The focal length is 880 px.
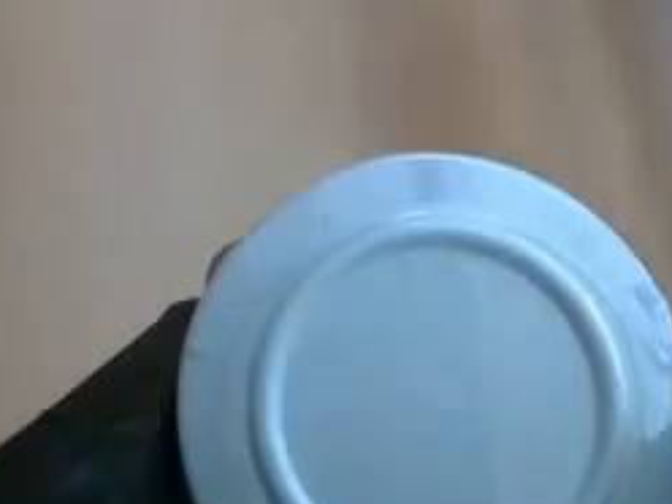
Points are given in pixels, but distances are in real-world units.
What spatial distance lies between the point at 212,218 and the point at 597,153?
5.22 inches

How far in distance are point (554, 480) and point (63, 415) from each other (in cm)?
4.2

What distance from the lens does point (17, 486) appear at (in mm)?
63

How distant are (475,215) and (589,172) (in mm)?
226

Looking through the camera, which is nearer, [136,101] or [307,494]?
[307,494]

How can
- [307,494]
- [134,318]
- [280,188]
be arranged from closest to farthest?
[307,494] → [134,318] → [280,188]

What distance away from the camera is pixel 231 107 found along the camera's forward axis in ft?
0.863

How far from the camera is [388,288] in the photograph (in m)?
0.078

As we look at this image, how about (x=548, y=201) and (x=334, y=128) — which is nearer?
(x=548, y=201)

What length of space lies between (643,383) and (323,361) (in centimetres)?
2.8

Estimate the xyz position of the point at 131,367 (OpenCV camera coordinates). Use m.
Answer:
(-0.020, 0.011, 0.085)

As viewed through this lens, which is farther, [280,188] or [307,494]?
[280,188]

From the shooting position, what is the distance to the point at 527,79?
0.972 ft

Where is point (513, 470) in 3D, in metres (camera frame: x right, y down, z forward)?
(0.015, 0.018, 0.075)

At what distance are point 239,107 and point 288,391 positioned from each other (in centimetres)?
19.7

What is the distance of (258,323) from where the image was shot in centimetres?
7.8

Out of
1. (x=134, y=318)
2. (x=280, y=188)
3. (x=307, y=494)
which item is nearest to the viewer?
(x=307, y=494)

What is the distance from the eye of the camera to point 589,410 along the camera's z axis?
76 mm

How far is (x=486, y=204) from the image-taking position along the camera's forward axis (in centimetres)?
8.0

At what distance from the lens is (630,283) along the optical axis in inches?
3.13

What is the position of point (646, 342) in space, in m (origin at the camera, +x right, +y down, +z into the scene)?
(0.027, 0.008, 0.079)

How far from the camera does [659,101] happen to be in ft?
1.012

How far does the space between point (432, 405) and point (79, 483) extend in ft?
0.096
